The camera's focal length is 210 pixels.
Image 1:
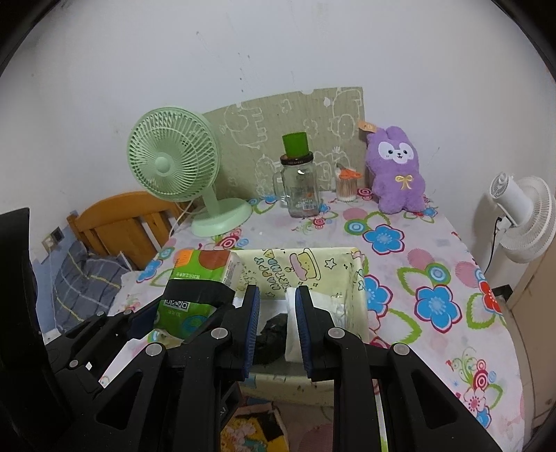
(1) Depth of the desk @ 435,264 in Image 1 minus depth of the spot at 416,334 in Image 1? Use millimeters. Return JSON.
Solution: {"value_mm": 78}
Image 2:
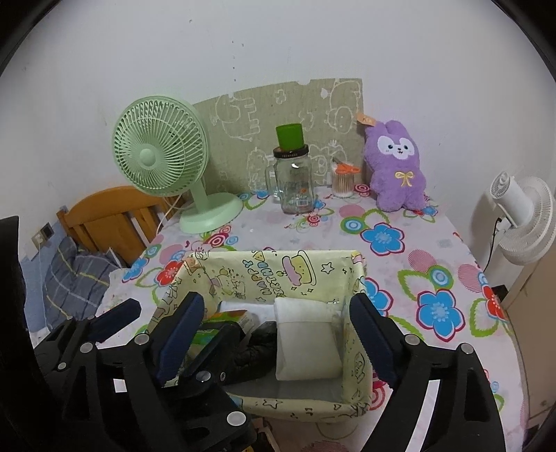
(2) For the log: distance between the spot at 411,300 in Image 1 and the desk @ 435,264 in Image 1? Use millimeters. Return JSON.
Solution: {"value_mm": 94}
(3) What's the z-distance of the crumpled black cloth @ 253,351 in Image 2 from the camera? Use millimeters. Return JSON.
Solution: {"value_mm": 187}
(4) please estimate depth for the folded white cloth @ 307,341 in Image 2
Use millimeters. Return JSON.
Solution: {"value_mm": 182}
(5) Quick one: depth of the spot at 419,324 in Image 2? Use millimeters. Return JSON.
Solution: {"value_mm": 211}
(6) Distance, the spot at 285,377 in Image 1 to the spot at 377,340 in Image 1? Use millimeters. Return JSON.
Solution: {"value_mm": 153}
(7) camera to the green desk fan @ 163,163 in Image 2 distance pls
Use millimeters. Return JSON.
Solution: {"value_mm": 332}
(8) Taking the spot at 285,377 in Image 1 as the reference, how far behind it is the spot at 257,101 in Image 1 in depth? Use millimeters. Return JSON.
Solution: {"value_mm": 339}
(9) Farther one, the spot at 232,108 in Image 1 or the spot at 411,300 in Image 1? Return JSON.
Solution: {"value": "spot at 232,108 in Image 1"}
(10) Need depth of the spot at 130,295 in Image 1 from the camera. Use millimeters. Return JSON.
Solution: {"value_mm": 379}
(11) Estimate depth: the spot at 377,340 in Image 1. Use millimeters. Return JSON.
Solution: {"value_mm": 225}
